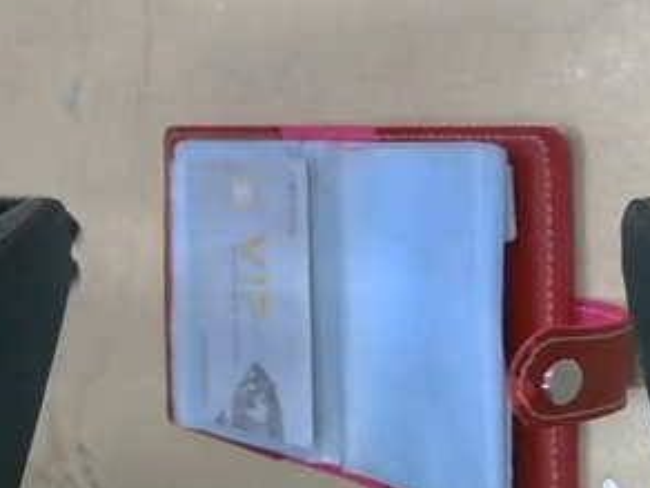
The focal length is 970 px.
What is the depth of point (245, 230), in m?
0.302
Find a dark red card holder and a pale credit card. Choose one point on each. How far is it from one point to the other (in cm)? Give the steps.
Dark red card holder: at (568, 333), depth ≈ 20.3 cm
Pale credit card: at (248, 192), depth ≈ 30.1 cm
Gap across the image ≈ 8.1 cm
Depth gap = 30.1 − 20.3 = 9.8 cm
Total distance = √(gap across the image² + depth gap²) = √(8.1² + 9.8²) = 12.7 cm
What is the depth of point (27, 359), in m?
0.130
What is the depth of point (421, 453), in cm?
25.9
